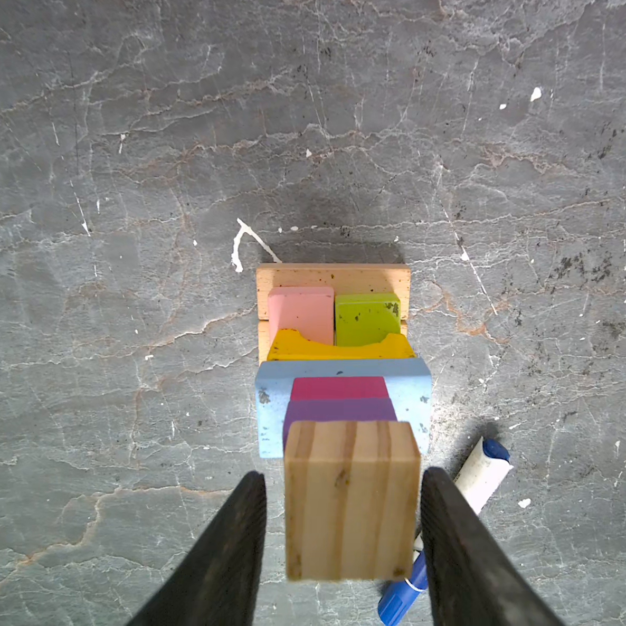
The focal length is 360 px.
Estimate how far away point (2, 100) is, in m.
0.163
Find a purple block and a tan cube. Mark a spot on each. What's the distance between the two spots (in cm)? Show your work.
Purple block: pixel (370, 409), depth ≈ 10.0 cm
Tan cube: pixel (352, 464), depth ≈ 7.4 cm
Difference across the image ≈ 0.6 cm
Depth difference = 10.0 - 7.4 = 2.6 cm
Straight-line distance = sqrt(difference across the image^2 + depth difference^2) = sqrt(0.6^2 + 2.6^2) = 2.7 cm
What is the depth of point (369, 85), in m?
0.167
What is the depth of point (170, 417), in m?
0.201
